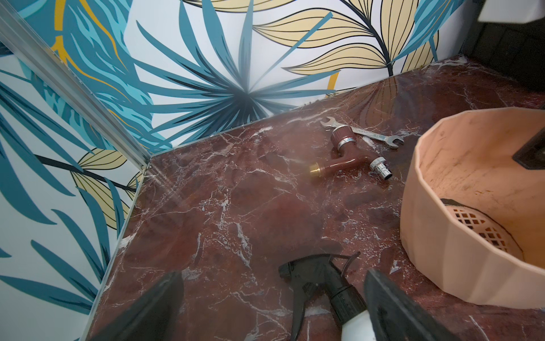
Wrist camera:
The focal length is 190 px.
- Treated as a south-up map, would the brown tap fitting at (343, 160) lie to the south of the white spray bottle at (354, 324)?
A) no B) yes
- B) yes
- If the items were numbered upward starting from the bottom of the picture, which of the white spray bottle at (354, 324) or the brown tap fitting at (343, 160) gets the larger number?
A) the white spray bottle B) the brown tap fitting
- B) the brown tap fitting
